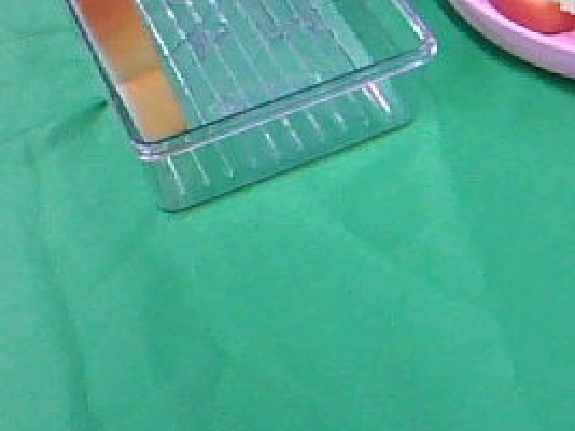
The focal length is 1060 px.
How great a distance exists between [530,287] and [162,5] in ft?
0.766

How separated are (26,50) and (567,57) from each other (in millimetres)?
254

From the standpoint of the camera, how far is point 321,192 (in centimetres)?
45.0

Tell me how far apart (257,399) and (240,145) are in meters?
0.113

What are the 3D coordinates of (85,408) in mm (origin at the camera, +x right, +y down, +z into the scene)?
(-74, 70, 397)

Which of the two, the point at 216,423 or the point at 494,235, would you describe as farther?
the point at 494,235

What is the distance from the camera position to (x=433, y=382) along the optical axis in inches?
15.57

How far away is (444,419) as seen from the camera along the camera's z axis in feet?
1.269

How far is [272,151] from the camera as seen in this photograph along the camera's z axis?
457 mm

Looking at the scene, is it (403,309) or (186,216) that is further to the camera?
(186,216)

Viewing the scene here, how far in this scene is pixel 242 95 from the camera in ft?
1.588

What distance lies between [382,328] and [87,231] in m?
0.129

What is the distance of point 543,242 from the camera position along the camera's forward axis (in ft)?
1.409

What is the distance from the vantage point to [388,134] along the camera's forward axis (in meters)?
0.467

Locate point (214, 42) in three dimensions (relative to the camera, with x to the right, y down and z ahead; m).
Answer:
(-0.035, -0.083, 0.508)

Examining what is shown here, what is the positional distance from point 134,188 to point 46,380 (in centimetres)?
9.2

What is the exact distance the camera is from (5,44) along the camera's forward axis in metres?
0.515

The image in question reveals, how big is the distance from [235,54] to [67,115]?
0.271ft

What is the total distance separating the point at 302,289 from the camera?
1.384 ft

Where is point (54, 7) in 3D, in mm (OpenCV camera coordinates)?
(-116, -104, 529)
